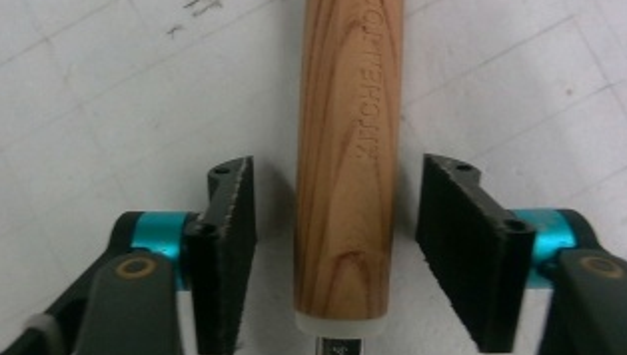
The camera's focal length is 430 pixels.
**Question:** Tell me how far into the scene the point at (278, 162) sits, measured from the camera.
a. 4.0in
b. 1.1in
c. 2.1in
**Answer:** a. 4.0in

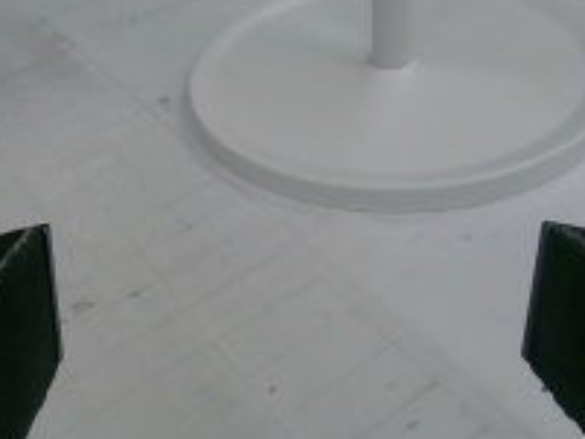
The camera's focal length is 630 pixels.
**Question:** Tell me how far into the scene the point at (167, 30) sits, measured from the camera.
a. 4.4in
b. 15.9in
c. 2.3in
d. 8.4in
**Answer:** b. 15.9in

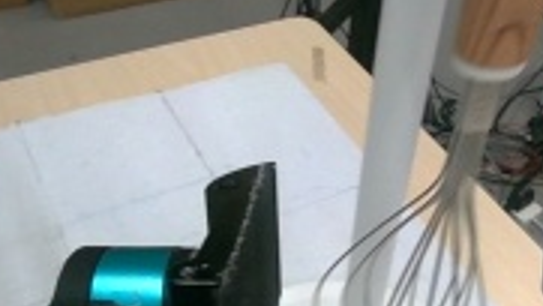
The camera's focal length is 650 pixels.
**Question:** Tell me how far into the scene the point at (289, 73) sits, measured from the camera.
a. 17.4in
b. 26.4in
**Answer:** b. 26.4in

